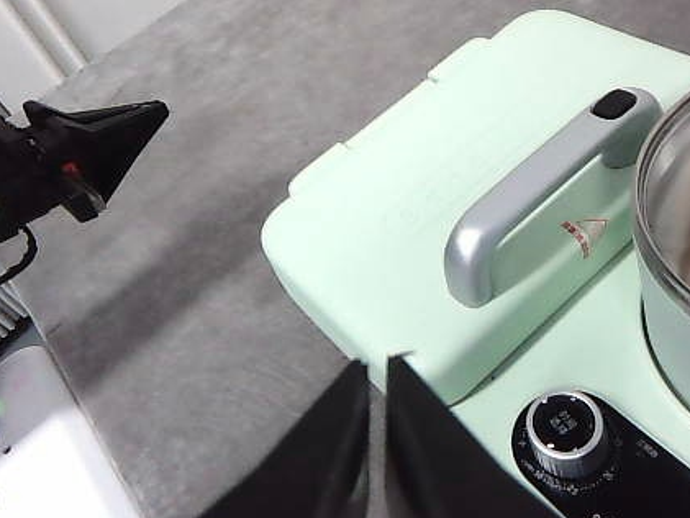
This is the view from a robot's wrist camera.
| farther-by point (38,13) vs point (28,433) (centimeters) | 101 |
| point (662,246) camera range (centimeters) | 30 |
| farther from viewpoint point (512,256) vs point (658,259) | point (512,256) |
| point (363,207) distance from viewpoint (centimeters) | 42 |
